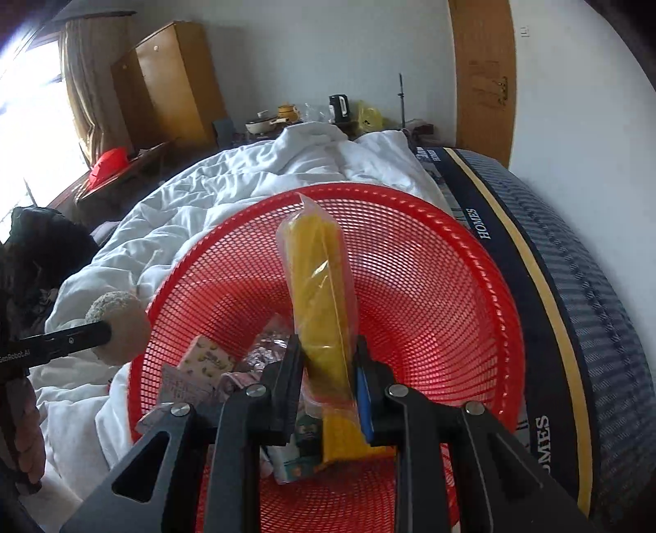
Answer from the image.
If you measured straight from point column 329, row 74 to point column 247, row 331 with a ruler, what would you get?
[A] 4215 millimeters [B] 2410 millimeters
[B] 2410 millimeters
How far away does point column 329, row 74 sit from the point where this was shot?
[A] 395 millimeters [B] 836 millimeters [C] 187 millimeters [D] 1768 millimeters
[D] 1768 millimeters
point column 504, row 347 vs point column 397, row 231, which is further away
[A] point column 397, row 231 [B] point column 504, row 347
[A] point column 397, row 231
